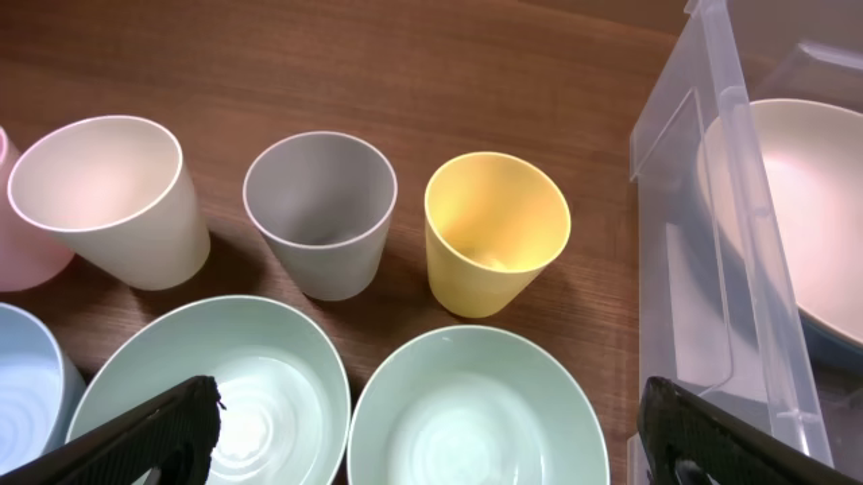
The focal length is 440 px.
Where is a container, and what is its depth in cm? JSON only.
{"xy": [762, 49], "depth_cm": 32.2}
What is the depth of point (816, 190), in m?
0.328
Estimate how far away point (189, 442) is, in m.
0.084
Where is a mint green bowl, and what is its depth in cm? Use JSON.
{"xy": [475, 416], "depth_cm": 24.9}
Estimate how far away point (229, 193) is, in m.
0.318
